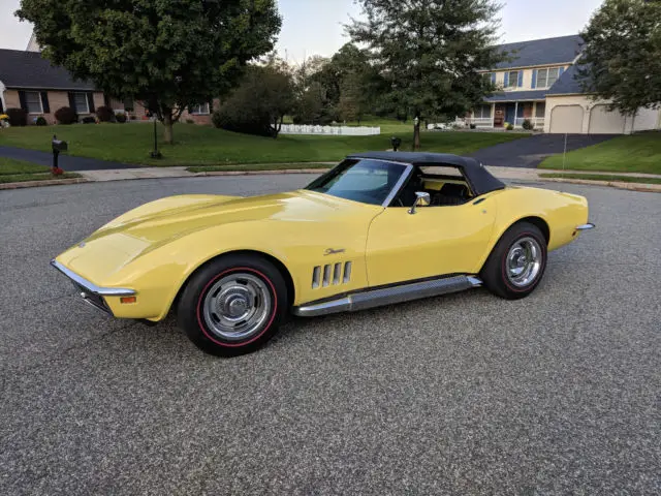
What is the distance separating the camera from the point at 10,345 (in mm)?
3611

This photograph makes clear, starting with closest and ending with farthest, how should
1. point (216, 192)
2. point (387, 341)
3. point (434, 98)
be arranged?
point (387, 341)
point (216, 192)
point (434, 98)

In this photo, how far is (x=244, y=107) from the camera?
118 feet

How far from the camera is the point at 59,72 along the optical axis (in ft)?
132

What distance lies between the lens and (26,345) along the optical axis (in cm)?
362

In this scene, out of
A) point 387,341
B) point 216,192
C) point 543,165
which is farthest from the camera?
point 543,165

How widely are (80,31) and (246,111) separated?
52.8 ft

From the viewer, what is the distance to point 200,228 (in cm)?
344

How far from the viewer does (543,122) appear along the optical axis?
42438mm

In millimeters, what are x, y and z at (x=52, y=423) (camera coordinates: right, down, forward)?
(-1516, 953, 2674)

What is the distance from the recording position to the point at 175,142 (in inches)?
1080

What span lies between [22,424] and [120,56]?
68.1 feet

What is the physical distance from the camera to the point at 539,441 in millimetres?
2559

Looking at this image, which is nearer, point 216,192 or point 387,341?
point 387,341

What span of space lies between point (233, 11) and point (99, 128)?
565 inches

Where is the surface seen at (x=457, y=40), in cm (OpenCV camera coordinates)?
(694, -1137, 2695)

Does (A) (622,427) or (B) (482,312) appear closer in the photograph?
(A) (622,427)

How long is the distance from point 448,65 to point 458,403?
2756 cm

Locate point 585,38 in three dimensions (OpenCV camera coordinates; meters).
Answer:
(14.83, -12.19, 28.61)

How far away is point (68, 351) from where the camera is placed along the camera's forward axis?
3.52 m

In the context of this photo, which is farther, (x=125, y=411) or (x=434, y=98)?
(x=434, y=98)

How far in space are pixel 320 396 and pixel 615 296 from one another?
3390mm

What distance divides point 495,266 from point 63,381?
11.6 ft
